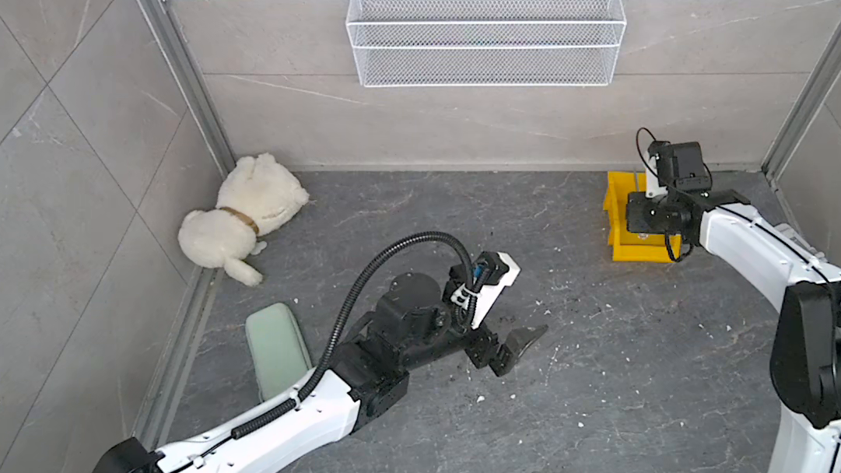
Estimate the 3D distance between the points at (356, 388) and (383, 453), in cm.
33.7
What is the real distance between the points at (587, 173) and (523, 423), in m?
0.57
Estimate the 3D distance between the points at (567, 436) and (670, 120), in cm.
67.5
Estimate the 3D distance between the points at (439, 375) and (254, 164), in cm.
54.8
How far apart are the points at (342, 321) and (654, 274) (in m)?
0.68
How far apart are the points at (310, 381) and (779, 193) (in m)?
1.12
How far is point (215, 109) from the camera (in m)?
1.15
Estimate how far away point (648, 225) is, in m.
0.90
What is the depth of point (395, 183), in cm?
121.6
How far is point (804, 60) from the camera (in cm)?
107.4
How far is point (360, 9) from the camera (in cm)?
94.5
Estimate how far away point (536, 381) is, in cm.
92.7
